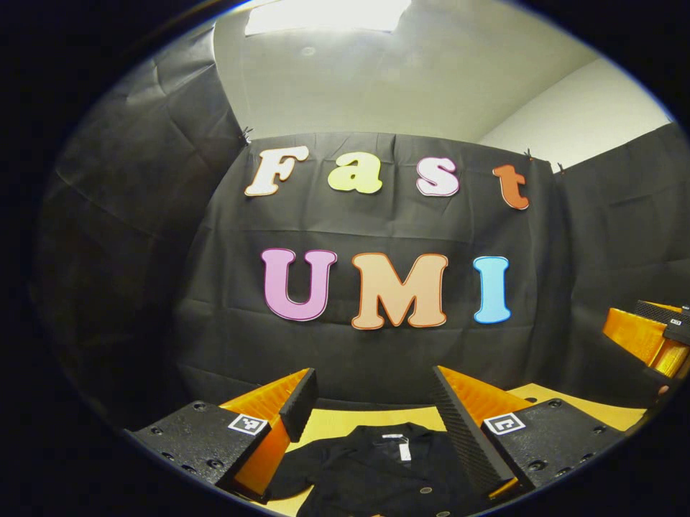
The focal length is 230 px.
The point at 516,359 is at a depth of 56 centimetres.
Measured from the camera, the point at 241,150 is 101 centimetres away.
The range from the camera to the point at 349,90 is 148 centimetres.
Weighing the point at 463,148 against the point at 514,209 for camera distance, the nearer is the point at 514,209.
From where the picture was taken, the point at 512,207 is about 72 centimetres away.
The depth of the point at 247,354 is 74 centimetres.
